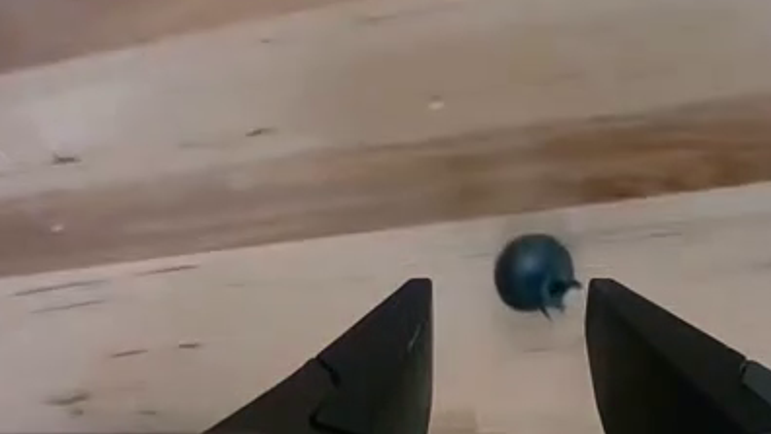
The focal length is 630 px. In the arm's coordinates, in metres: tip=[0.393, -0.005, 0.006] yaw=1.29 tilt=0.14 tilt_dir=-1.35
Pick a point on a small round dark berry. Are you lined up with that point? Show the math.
Small round dark berry: pixel (534, 271)
Going straight down, the gripper lands at: (524, 275)
Gap right in the image ≈ 0.002 m
Gap up in the image ≈ 0.001 m
Image right, in the arm's axes = (cos(yaw), sin(yaw)) = (cos(1.29), sin(1.29)) = (0.277, 0.961)
Image up, in the arm's axes = (-sin(yaw), cos(yaw)) = (-0.961, 0.277)
Move = gap right × image right + gap up × image up = 0.002 × (0.277, 0.961) + 0.001 × (-0.961, 0.277) = (0.000, 0.002) m
Goal = tip + move = (0.393, -0.005) + (0.000, 0.002) = (0.393, -0.003) m
Distance to move = √(0.000² + 0.002²) = 0.002 m
Lined up (within 0.02 m)? 0.002 < 0.02, so yes
